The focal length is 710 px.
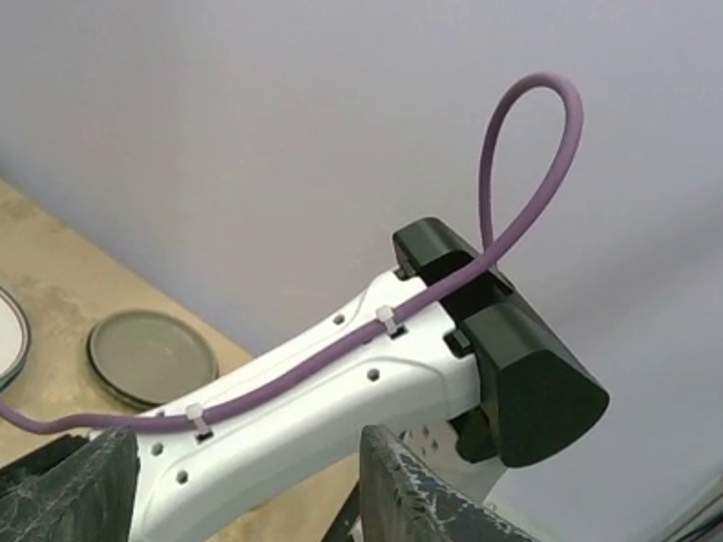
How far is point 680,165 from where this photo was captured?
658mm

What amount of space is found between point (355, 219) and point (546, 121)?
0.735 ft

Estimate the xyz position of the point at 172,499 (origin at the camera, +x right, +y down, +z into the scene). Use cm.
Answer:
(-8.0, 9.6, 28.8)

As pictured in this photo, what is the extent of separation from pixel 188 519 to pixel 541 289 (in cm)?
52.0

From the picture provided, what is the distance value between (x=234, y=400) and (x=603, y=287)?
504 mm

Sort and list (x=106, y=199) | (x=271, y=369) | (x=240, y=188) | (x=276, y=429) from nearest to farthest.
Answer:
(x=276, y=429)
(x=271, y=369)
(x=240, y=188)
(x=106, y=199)

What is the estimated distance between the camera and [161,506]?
0.287 metres

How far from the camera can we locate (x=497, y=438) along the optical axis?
1.069 feet

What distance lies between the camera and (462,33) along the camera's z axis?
69.1 centimetres

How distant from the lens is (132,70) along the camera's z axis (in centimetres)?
84.0

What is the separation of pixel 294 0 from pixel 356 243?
10.28 inches

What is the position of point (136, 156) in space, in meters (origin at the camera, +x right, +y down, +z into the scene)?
(-0.283, -0.144, 0.877)

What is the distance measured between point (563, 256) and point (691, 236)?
112 mm

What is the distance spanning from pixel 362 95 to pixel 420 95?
0.062 m

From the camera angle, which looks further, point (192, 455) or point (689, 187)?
point (689, 187)

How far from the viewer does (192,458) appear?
297 millimetres

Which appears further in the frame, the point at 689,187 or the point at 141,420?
the point at 689,187

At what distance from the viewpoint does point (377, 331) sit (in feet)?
1.020

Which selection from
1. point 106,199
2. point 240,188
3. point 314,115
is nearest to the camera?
point 314,115

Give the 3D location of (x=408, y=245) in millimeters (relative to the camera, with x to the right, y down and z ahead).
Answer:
(21, -11, 340)

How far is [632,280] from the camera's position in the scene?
2.314 ft

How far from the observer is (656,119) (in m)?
0.654

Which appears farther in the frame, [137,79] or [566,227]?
[137,79]
